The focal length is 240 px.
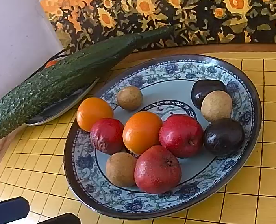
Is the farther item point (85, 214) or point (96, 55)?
point (96, 55)

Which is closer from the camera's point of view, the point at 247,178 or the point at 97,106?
the point at 247,178

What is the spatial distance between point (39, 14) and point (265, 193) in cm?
44.3

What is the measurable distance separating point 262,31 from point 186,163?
0.19 metres

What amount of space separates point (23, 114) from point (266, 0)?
0.31m

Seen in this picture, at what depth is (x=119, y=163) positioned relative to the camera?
0.565 feet

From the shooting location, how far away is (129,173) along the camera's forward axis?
0.553 ft

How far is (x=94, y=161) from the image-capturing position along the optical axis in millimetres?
212

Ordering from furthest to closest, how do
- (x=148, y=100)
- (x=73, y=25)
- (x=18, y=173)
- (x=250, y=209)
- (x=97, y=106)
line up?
(x=73, y=25) > (x=18, y=173) > (x=148, y=100) > (x=97, y=106) > (x=250, y=209)

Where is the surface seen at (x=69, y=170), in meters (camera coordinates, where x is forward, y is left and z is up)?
(0.202, 0.061, -0.048)

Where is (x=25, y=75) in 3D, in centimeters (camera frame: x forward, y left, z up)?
(44.8, 22.7, 8.3)

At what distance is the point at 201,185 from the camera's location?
151mm

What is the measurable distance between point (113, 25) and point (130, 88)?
14.3 cm

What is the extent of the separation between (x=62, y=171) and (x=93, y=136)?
0.07 meters

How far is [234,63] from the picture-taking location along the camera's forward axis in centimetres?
24.3

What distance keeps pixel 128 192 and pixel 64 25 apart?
0.959 ft

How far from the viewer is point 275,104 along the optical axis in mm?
185

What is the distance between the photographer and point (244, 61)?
0.788 ft

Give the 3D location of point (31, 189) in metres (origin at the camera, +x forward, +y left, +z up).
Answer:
(0.237, 0.120, -0.076)

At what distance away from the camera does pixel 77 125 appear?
242 millimetres

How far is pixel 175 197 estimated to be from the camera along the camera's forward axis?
153 mm

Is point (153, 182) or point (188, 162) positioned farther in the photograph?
point (188, 162)

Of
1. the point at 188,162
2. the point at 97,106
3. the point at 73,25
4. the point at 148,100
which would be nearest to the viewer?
the point at 188,162
